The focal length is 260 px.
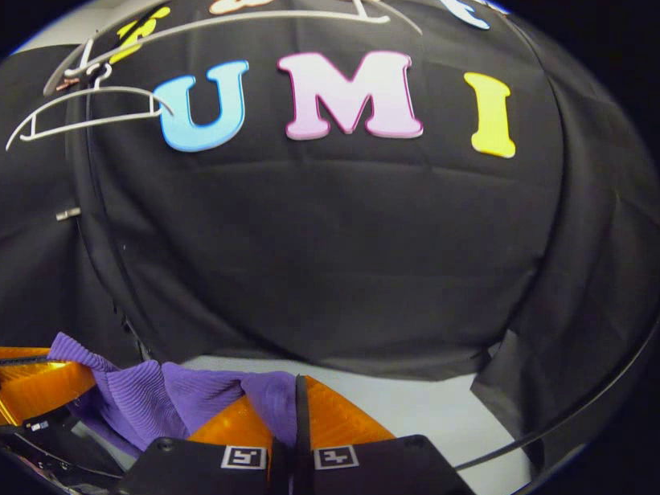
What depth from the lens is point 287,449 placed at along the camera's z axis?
66 millimetres

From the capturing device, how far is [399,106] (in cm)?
55.7

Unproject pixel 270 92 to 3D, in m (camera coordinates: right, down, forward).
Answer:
(-0.134, -0.468, 0.550)

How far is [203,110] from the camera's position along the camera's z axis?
22.06 inches

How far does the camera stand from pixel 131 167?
600 millimetres

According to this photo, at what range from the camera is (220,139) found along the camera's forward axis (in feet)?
1.98

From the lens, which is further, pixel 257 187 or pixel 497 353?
pixel 497 353

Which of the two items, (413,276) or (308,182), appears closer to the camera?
(308,182)

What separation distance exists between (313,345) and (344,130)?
807 millimetres

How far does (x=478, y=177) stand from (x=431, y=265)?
12.96 inches

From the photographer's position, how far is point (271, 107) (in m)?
0.57

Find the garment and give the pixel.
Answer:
(151,384)

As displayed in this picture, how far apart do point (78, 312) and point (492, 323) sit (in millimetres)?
1789

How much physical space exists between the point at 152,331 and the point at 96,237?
514mm

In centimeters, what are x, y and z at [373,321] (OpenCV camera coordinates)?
(15.2, 27.6, 82.7)

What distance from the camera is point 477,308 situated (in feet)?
2.64

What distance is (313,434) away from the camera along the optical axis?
0.07 m

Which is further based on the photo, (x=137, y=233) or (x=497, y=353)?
(x=497, y=353)
